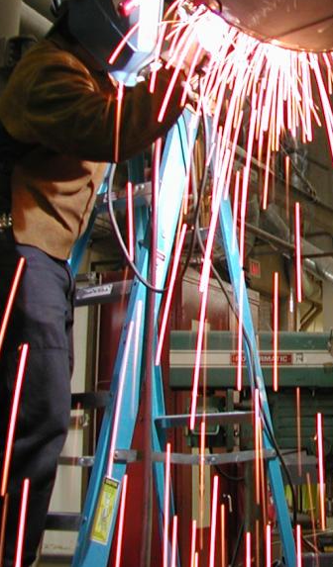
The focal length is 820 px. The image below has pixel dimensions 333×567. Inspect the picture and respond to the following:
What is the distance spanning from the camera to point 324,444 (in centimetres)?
306

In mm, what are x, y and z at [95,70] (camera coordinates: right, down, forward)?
(-177, -530, 2018)

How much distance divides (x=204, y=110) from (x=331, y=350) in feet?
4.60

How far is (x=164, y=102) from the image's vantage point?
1.69 metres

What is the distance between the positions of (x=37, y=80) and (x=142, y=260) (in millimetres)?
580

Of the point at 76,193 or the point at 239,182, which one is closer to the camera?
the point at 76,193

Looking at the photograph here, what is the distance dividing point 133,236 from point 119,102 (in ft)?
2.02

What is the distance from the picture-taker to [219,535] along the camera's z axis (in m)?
3.80

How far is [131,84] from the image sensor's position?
2073 mm

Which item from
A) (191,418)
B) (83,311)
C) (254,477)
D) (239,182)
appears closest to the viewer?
(191,418)

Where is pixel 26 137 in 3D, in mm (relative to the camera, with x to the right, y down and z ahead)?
(-311, -325, 1810)

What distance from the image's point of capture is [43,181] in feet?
6.22

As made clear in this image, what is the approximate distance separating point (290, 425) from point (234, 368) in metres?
0.42

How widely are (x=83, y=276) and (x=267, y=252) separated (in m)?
7.15

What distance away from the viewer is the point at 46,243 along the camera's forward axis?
188 cm

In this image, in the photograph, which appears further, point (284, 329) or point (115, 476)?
point (284, 329)

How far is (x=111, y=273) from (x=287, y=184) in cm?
366

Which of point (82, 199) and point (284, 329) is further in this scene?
point (284, 329)

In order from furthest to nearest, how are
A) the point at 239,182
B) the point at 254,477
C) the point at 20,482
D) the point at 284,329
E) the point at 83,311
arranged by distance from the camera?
the point at 284,329 → the point at 239,182 → the point at 83,311 → the point at 254,477 → the point at 20,482

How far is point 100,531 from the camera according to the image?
5.86 ft

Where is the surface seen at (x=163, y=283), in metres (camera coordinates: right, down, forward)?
(-0.01, 0.00, 2.17)

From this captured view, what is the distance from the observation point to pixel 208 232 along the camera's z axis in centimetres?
256

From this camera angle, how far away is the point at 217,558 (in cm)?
361
